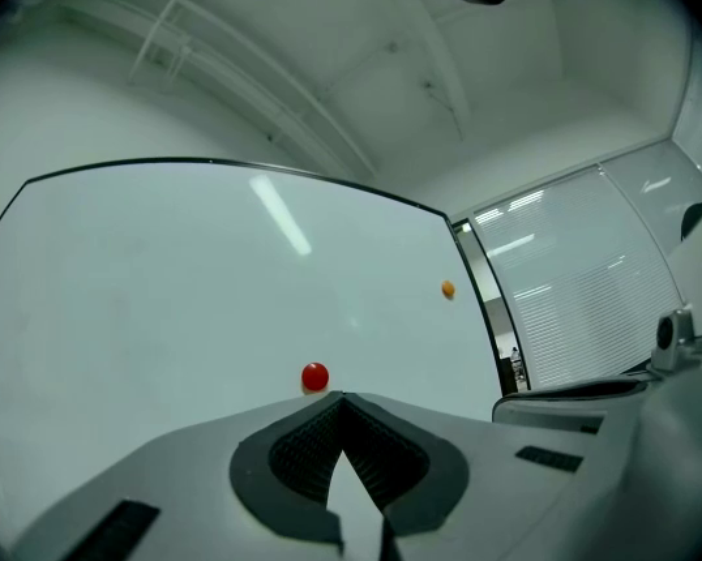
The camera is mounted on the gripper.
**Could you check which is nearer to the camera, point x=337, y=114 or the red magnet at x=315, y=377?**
The red magnet at x=315, y=377.

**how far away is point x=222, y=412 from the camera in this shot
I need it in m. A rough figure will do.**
0.14 m.

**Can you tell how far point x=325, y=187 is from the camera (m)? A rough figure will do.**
0.36 m.

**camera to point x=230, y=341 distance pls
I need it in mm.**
181 mm.

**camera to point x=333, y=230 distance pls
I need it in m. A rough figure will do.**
0.31 m.

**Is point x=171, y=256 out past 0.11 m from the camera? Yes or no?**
Yes.

